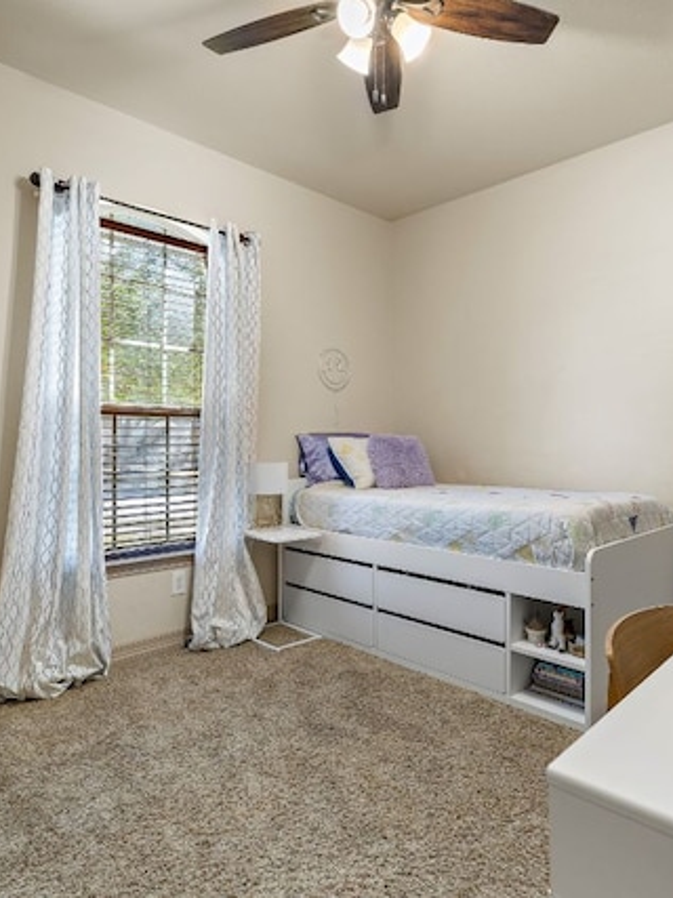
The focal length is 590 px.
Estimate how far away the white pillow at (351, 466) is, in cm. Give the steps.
Edge pixels: (355, 437), (355, 489)
Real span ≈ 31.0 cm
Span in the image = 489 − 437 = 52 px
Distance from the camera = focal length × real span / span in the image = 590 × 31.0 / 52 = 351.7 cm
